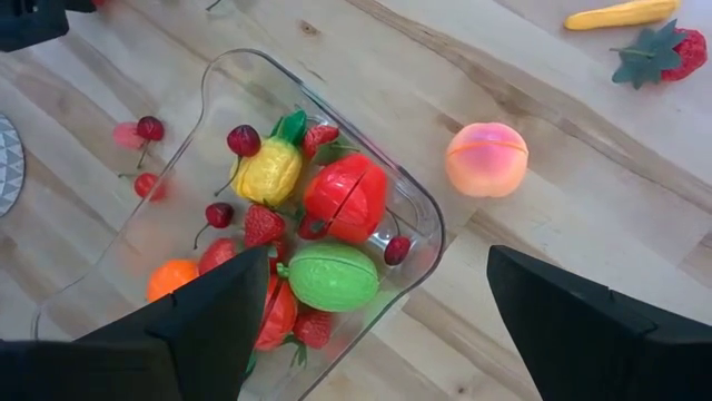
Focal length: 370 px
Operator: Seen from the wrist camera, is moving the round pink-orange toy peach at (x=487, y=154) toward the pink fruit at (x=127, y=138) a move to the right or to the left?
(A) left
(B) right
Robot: A
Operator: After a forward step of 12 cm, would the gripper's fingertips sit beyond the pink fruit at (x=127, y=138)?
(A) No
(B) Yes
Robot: A
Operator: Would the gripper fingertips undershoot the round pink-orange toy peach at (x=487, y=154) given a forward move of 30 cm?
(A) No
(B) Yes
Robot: A
